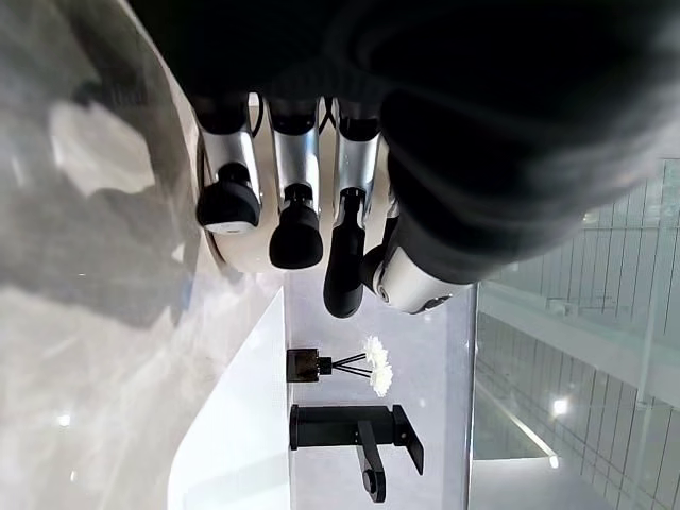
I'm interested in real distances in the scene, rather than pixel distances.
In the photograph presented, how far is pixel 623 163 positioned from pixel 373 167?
9.8cm

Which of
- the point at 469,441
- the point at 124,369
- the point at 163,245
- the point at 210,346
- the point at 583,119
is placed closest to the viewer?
the point at 583,119

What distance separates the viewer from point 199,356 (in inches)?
6.06

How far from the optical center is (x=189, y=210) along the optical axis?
136 mm

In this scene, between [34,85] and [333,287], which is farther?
[333,287]

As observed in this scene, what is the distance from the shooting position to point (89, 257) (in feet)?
0.248

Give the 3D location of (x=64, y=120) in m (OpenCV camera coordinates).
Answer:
(-0.059, -0.032, 0.067)

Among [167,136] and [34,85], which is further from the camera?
[167,136]

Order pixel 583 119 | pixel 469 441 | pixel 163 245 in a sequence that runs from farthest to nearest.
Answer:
pixel 469 441
pixel 163 245
pixel 583 119

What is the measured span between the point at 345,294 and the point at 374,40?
0.306 ft

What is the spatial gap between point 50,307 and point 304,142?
0.313 feet

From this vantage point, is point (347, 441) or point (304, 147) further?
point (347, 441)

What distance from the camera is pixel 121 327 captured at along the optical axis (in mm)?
90

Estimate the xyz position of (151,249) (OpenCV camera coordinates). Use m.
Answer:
(-0.063, -0.009, 0.105)

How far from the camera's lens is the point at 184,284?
0.437 feet

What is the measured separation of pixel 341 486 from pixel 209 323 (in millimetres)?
539

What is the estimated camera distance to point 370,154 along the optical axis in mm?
129

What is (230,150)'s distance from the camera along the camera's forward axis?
0.113m

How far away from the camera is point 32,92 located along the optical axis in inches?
2.28

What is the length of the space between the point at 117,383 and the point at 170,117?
9.1cm

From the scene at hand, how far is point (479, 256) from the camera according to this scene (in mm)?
67

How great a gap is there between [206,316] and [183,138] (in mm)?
82

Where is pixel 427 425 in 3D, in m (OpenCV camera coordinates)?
(0.145, 0.271, 0.594)
